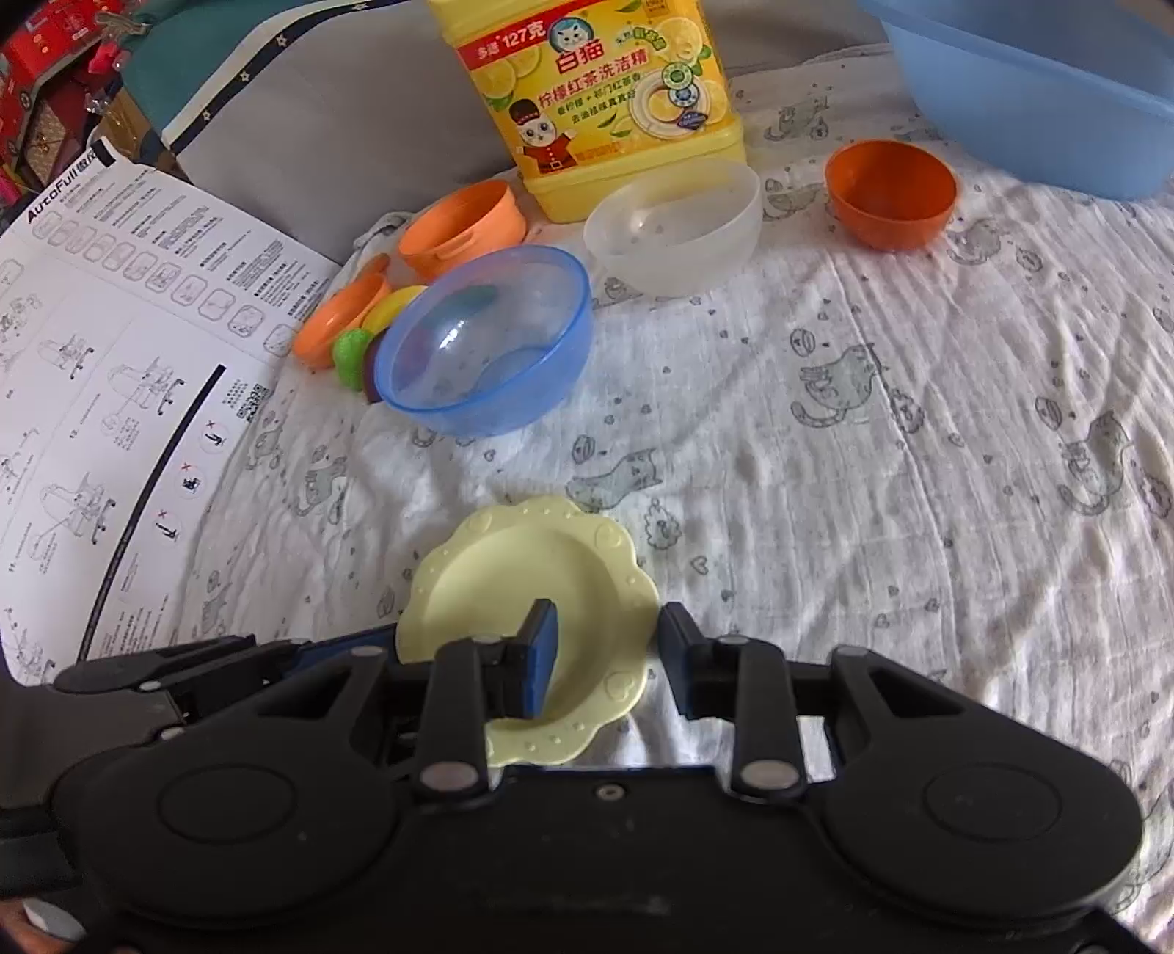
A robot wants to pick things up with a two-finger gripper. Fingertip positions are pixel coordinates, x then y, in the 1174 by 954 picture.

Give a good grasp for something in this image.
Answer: [[810, 216], [979, 226]]

